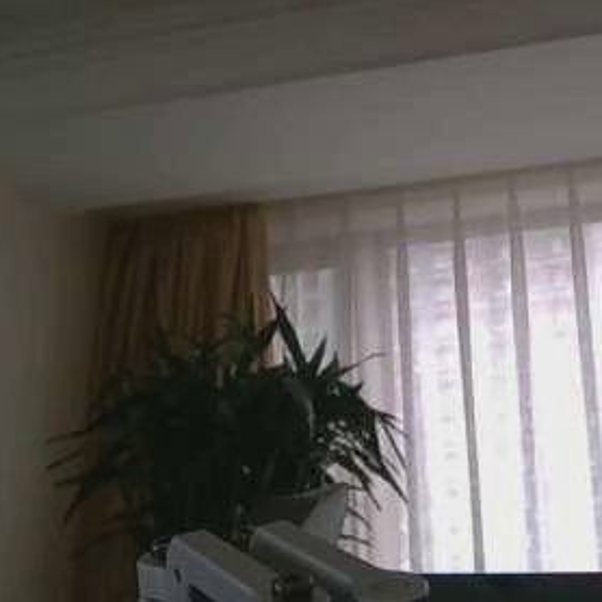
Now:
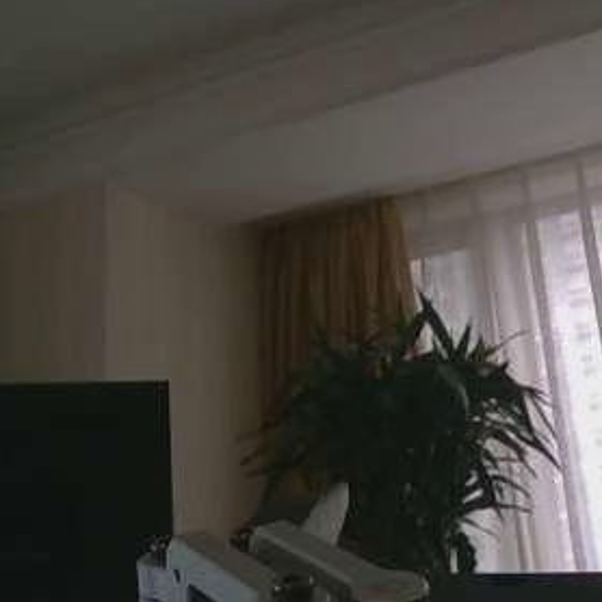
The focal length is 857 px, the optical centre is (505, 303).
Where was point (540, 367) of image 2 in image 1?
[395, 392]
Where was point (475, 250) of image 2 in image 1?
[340, 269]
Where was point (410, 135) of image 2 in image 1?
[284, 137]
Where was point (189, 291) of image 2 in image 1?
[17, 277]
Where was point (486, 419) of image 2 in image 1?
[331, 441]
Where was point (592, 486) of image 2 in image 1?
[438, 524]
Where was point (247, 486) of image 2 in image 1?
[58, 499]
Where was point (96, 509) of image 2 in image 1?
out of view
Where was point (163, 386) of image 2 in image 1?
out of view
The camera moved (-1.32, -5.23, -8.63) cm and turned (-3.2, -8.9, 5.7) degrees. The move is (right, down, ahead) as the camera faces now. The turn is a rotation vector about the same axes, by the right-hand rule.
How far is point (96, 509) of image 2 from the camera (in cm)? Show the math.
Same point in image 1: out of view, so can't triangulate
Depth ≈ 194.7 cm
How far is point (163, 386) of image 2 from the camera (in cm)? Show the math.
Same point in image 1: out of view, so can't triangulate
Depth ≈ 211.5 cm
